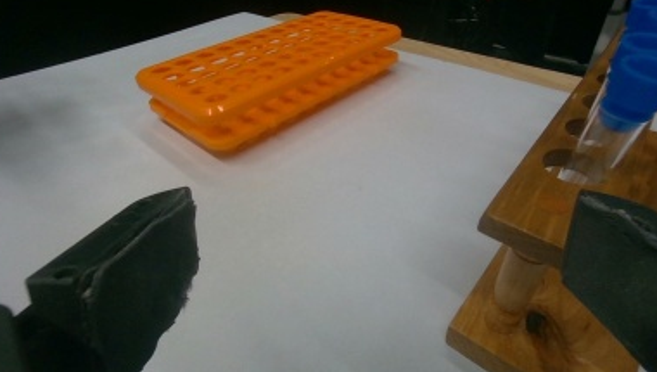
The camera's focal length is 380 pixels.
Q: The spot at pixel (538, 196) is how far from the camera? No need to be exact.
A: Looks like 5 inches.
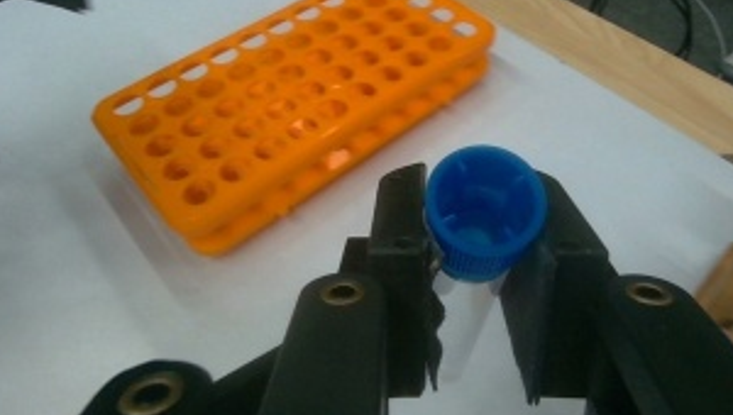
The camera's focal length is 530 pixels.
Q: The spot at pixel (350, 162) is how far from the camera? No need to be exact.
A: Looks like 13 inches.
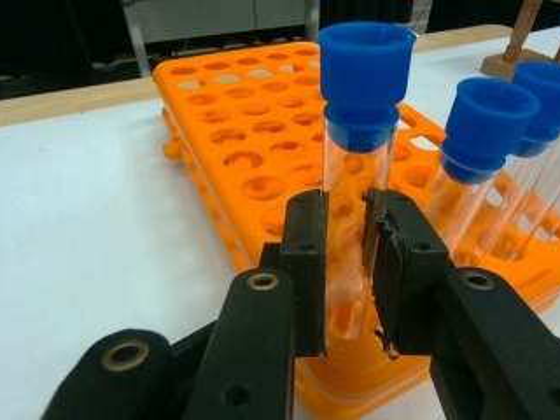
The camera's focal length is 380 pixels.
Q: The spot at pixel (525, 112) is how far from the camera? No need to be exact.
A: Looks like 3 inches.
